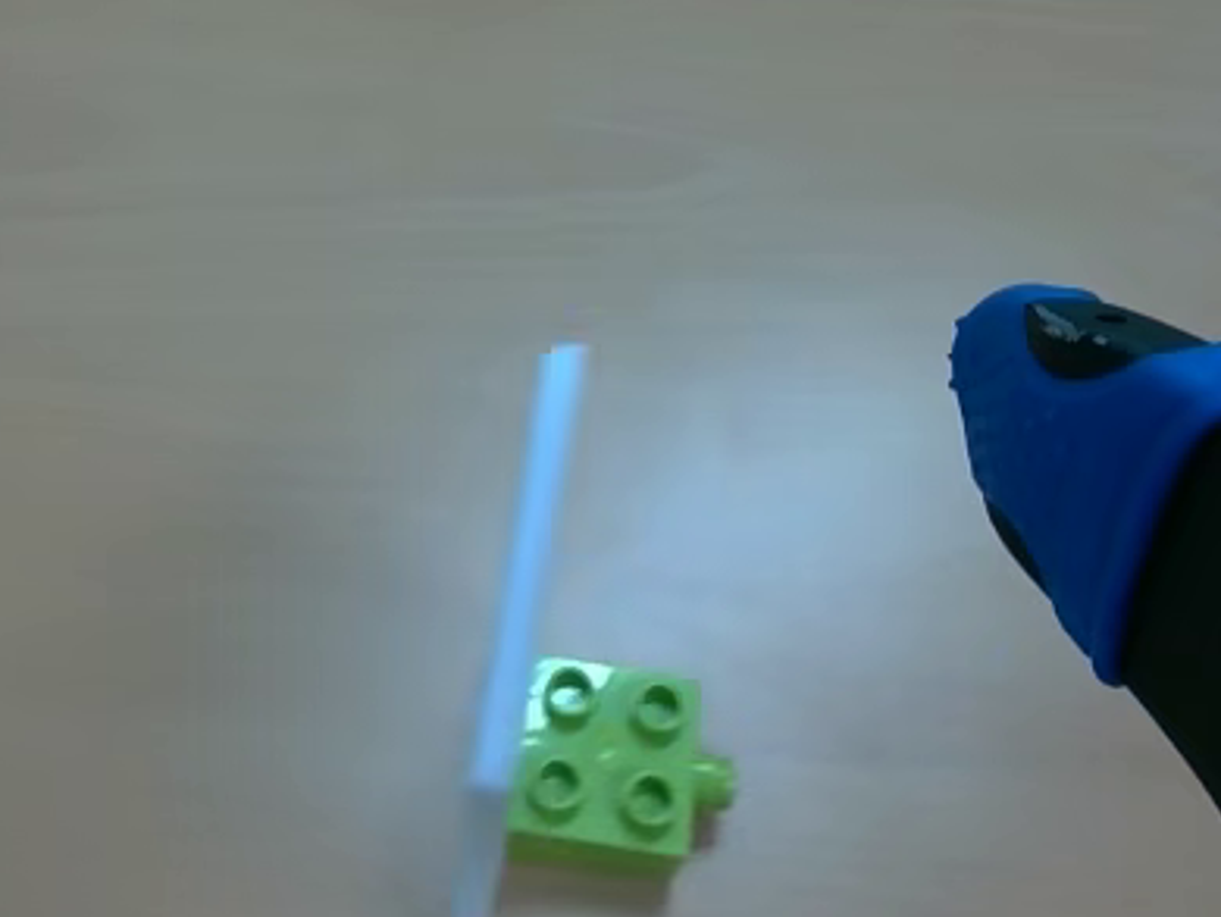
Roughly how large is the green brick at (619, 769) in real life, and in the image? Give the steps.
Physical size ≈ 4.1 cm
Edges: (520, 755), (731, 786)
Apparent size = √((731 − 520)² + (786 − 755)²) = 213 px
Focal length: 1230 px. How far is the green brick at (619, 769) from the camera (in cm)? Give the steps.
Distance from the camera = focal length × physical size ÷ apparent size = 1230 × 4.1 ÷ 213 = 23.7 cm
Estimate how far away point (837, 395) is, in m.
0.30
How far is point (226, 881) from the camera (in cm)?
22.5
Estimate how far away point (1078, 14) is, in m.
0.40
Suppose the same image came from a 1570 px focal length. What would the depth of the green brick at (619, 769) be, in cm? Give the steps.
Distance from the camera = focal length × physical size ÷ apparent size = 1570 × 4.1 ÷ 213 = 30.2 cm
